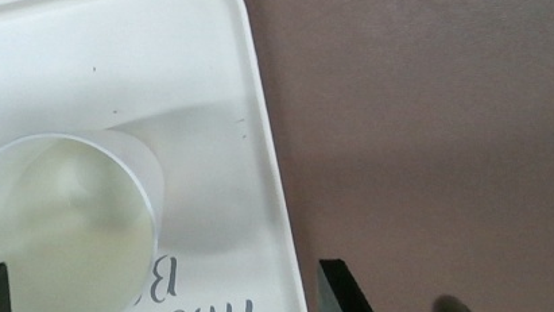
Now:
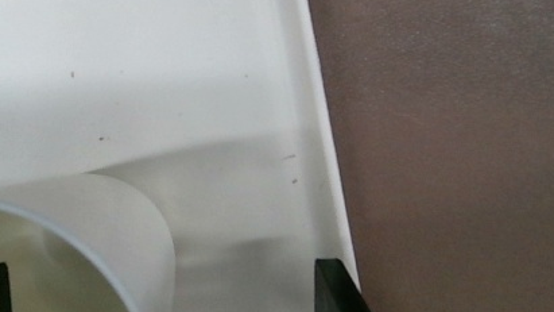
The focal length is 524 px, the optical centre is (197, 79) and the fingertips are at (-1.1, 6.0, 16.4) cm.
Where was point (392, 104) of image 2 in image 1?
[308, 84]
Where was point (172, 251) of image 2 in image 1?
[163, 178]
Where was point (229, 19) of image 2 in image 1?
[198, 30]
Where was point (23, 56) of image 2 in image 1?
[59, 57]
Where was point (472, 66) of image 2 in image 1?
[360, 59]
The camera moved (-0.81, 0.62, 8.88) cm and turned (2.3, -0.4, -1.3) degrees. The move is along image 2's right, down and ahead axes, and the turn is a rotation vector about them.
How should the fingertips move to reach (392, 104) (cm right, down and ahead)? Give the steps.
Same point in image 1: (308, 84)
Lens distortion: small
Corrected for the turn = (308, 84) rotated by (-2.3, 0.4, 1.3) degrees = (312, 108)
Shift in x = 312 - 392 = -80 px
Pixels from centre = 312 - 197 = 115 px
Depth = (focal length * move right - pixels from centre * move ahead) / shift = (524 * (-0.81) - 115 * 8.88) / (-80) = (-424.44 - 1021.2) / (-80) = -1445.64 / (-80) = 18.1 cm
Right of the camera = (x - centre x) * depth / focal length = (392 - 197) * 18.1 / 524 = 6.7 cm
Down from the camera = (y - centre y) * depth / focal length = (104 - 79) * 18.1 / 524 = 0.9 cm
Offset = (right, down, depth) - fingertips = (6.7, 0.9, 18.1) - (-1.1, 6.0, 16.4) = (7.8, -5.1, 1.7) cm
Between the fingers? no
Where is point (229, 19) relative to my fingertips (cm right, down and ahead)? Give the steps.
Same point in image 1: (198, 30)
Lens distortion: small
Corrected for the turn = (198, 30) rotated by (-2.3, 0.4, 1.3) degrees = (203, 51)
Shift in y = 51 - 19 = 32 px
Pixels from centre = 51 - 79 = -28 px
Depth = (focal length * move down - pixels from centre * move ahead) / shift = (524 * 0.62 - (-28) * 8.88) / 32 = (324.88 - (-248.64)) / 32 = 573.52 / 32 = 17.9 cm
Right of the camera = (x - centre x) * depth / focal length = (229 - 197) * 17.9 / 524 = 1.1 cm
Down from the camera = (y - centre y) * depth / focal length = (19 - 79) * 17.9 / 524 = -2.0 cm
Offset = (right, down, depth) - fingertips = (1.1, -2.0, 17.9) - (-1.1, 6.0, 16.4) = (2.2, -8.0, 1.5) cm
Between the fingers? no
